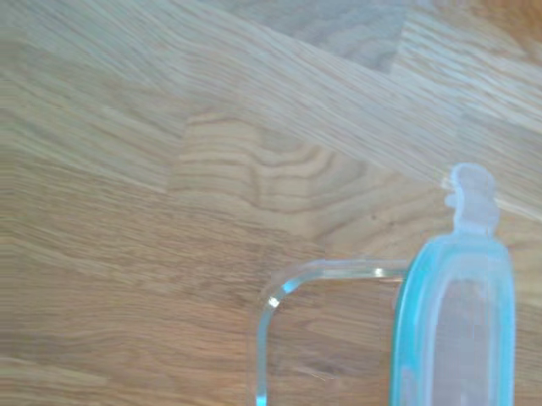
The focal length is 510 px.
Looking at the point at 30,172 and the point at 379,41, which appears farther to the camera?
the point at 379,41

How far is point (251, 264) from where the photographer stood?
0.279 metres

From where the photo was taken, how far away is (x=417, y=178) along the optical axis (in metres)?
0.298

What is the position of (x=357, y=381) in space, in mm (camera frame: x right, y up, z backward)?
(46, -102, -297)

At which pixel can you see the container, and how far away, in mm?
(279, 297), 284 mm

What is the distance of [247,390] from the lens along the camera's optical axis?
0.927ft

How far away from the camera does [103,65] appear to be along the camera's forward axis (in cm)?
25.7

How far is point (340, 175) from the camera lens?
0.288 meters

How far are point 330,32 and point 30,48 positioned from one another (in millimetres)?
154

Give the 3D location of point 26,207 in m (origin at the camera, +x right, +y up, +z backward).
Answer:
(-0.124, -0.001, -0.253)

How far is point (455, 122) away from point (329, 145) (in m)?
0.078

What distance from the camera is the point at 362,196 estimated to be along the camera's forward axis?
0.291 m

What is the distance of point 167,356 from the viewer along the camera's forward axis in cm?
27.2

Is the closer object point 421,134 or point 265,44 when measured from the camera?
point 265,44

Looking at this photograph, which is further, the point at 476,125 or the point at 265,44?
the point at 476,125

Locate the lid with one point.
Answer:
[456,326]

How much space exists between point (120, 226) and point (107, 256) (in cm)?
1.7

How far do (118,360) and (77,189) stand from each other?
0.092m

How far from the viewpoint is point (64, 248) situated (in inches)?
10.15
